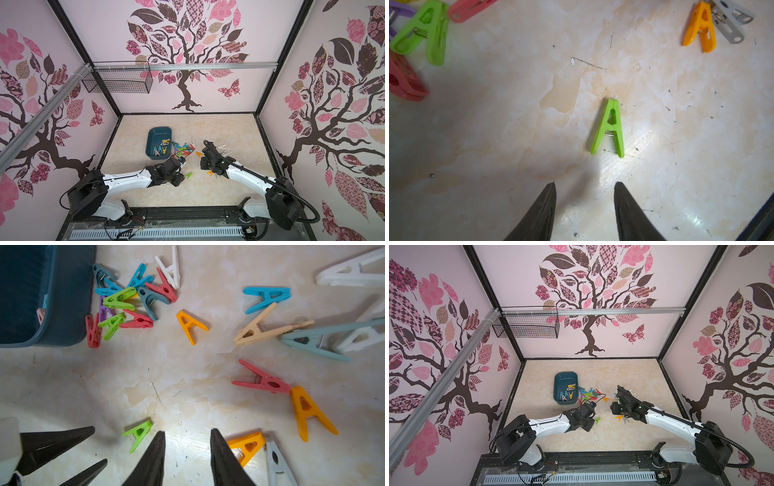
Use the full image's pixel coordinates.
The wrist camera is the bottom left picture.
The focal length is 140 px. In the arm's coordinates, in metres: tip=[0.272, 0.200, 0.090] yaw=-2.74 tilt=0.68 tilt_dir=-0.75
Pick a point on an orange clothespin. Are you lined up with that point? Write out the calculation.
Orange clothespin: pixel (245, 446)
Going straight down, the gripper lands at: (210, 414)
Offset right in the picture: about 0.040 m
Offset up in the picture: about -0.030 m
Picture right, in the arm's axes = (cos(yaw), sin(yaw)) = (cos(-2.74), sin(-2.74)) = (-0.920, -0.391)
Picture up, in the arm's axes = (-sin(yaw), cos(yaw)) = (0.391, -0.920)
Move = offset right * picture right + offset up * picture up = 0.040 * (-0.920, -0.391) + (-0.030) * (0.391, -0.920) = (-0.049, 0.012) m
Goal = tip + move = (0.272, 0.200) + (-0.049, 0.012) = (0.223, 0.212) m
Distance to move = sqrt((-0.049)^2 + 0.012^2) = 0.050 m
Lined up (within 0.02 m)? 0.050 >= 0.02, so no
